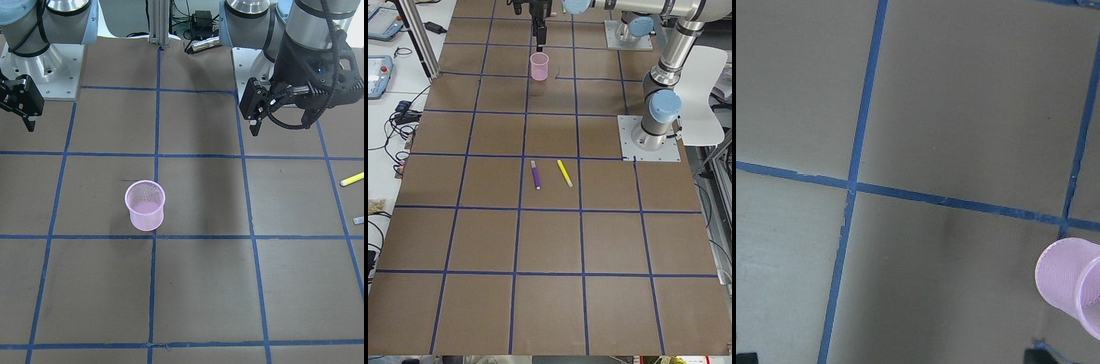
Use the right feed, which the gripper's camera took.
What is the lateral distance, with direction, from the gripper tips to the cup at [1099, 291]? Right 25.6 centimeters
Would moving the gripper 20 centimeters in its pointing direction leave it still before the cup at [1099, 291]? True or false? True
